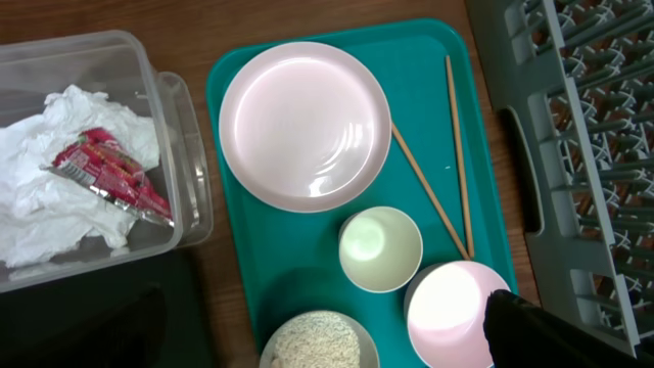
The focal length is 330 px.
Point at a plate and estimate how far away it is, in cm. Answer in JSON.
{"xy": [305, 126], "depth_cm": 37.1}
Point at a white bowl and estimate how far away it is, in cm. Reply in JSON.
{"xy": [453, 286], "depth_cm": 38.2}
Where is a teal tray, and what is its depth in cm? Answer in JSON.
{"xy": [296, 282], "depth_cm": 37.2}
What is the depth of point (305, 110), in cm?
37.0
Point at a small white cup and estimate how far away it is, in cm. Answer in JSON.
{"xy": [380, 239], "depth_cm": 37.5}
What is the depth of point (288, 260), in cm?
37.1
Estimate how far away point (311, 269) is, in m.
0.374
